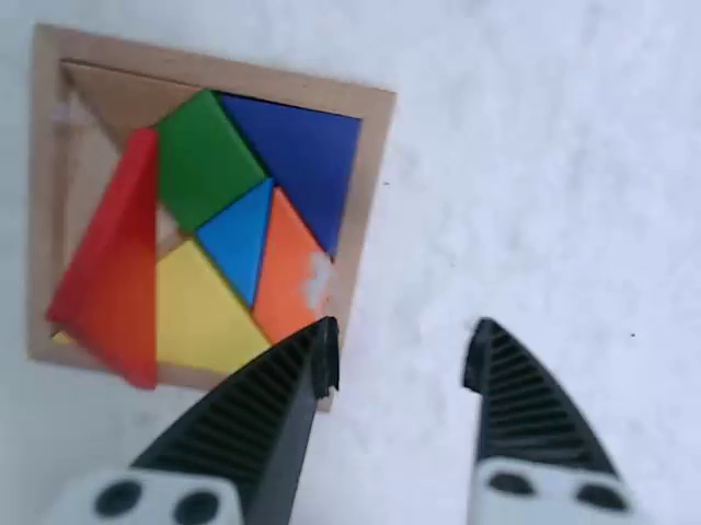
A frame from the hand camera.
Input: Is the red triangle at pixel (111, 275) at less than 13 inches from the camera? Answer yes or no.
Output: yes
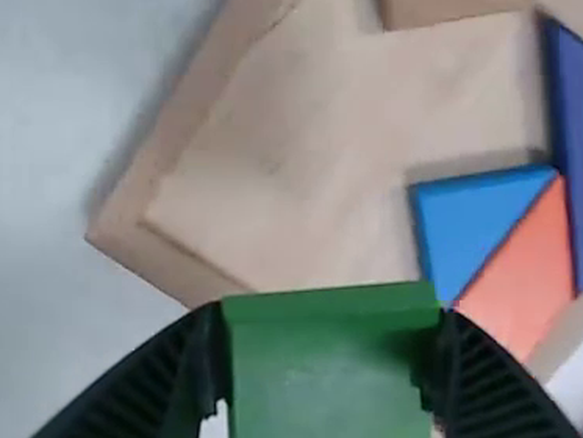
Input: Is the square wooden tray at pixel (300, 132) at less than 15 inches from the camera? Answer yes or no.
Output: yes
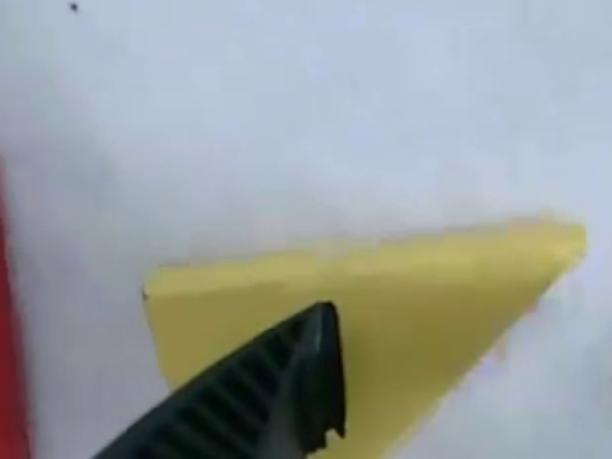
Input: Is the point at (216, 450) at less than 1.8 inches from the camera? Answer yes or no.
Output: no
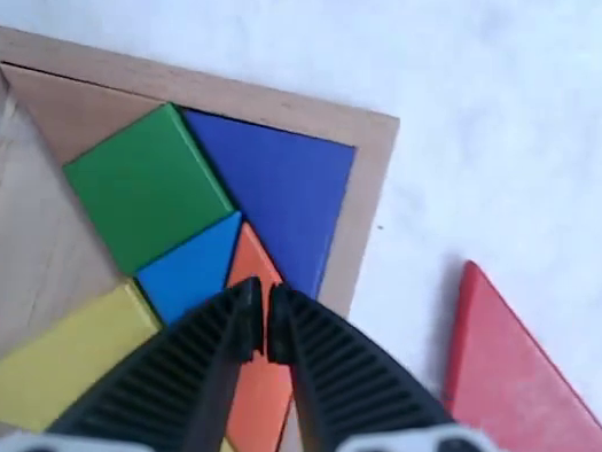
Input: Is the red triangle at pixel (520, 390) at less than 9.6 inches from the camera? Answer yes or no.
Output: yes
